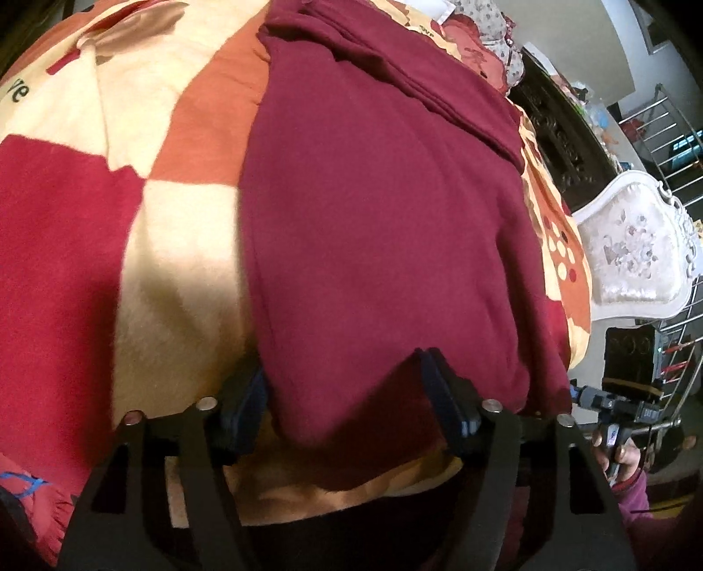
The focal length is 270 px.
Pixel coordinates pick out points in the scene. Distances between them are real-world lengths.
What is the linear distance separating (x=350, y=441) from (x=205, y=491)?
8.7 centimetres

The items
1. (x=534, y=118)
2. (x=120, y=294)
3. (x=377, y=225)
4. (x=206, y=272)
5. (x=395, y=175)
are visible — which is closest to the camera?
(x=120, y=294)

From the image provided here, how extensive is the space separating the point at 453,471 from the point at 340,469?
0.117 m

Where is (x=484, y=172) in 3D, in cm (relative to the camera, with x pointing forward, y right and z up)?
(24.7, 14.8, 12.4)

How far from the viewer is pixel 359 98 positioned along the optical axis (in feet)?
0.589

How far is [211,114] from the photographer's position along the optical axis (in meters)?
0.123

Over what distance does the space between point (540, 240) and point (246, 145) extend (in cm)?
39.5

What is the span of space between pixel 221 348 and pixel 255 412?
3.4cm

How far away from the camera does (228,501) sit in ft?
0.145

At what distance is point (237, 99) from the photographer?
134mm

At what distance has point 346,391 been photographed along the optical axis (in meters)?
0.118

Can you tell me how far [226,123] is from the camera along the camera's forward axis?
12.8cm

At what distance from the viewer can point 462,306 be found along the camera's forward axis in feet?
0.548

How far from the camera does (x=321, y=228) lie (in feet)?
0.431

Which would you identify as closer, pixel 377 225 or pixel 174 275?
pixel 174 275

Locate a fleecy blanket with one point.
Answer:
(66,246)

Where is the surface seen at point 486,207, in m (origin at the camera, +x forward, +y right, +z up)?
(0.232, 0.136, 0.078)

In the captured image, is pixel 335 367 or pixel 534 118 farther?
pixel 534 118
